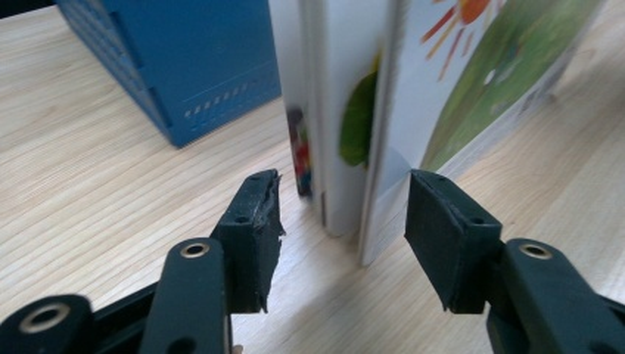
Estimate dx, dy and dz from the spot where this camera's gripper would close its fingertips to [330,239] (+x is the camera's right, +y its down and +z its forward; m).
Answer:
(-0.001, 0.020, 0.030)

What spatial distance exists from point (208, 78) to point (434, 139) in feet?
0.409

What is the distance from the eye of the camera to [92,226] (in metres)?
0.155

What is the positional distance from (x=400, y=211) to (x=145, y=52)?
0.135 metres

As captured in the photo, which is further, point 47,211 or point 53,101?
point 53,101

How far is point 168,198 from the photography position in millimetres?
164

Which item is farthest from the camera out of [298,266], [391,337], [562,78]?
[562,78]

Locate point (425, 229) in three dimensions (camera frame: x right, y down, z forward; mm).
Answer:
(30, 14, 86)

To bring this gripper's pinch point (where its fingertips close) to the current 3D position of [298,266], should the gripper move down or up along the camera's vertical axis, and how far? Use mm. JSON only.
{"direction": "down", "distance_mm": 30}

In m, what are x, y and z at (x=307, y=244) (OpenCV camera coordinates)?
(-0.002, 0.030, 0.142)

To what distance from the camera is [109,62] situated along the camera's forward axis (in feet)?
0.712

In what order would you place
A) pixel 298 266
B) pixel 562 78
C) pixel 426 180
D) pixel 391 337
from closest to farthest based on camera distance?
pixel 426 180, pixel 391 337, pixel 298 266, pixel 562 78

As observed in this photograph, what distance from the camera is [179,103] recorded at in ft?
0.567

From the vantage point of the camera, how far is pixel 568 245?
134 millimetres

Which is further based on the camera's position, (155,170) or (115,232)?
(155,170)

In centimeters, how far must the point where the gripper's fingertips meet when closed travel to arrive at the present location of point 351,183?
0.9

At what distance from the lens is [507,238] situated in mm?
138

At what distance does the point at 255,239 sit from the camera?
0.238 ft

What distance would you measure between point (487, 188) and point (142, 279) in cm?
16.4

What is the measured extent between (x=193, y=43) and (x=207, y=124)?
4.8cm

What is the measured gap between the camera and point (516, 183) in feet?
0.517

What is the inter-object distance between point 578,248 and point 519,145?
63 millimetres

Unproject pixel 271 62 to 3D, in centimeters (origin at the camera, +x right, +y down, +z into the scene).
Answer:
(-2.5, -7.1, 19.8)

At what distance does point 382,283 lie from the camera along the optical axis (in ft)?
0.421

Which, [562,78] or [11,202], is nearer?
[11,202]

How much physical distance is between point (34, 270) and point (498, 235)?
0.594 ft

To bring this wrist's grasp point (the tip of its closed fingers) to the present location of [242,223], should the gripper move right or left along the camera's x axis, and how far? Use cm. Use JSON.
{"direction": "left", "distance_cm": 2.5}
